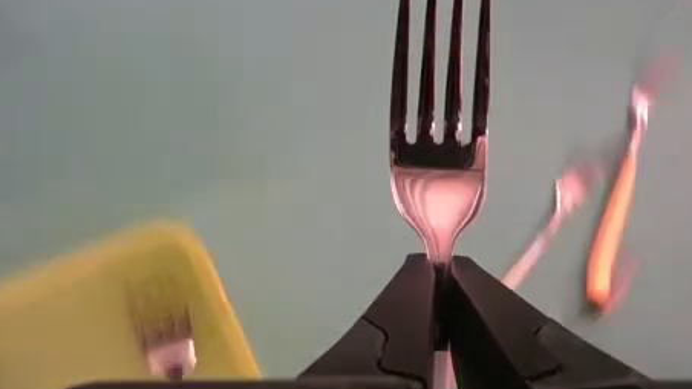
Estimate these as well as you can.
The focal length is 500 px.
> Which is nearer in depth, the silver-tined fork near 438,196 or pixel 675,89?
the silver-tined fork near 438,196
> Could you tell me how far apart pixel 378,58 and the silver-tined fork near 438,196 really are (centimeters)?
approx. 20.4 centimeters
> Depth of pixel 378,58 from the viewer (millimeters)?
approx. 291 millimeters
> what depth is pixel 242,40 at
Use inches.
approx. 10.3 inches
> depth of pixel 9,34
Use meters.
approx. 0.227 meters
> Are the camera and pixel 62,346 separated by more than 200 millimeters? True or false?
true
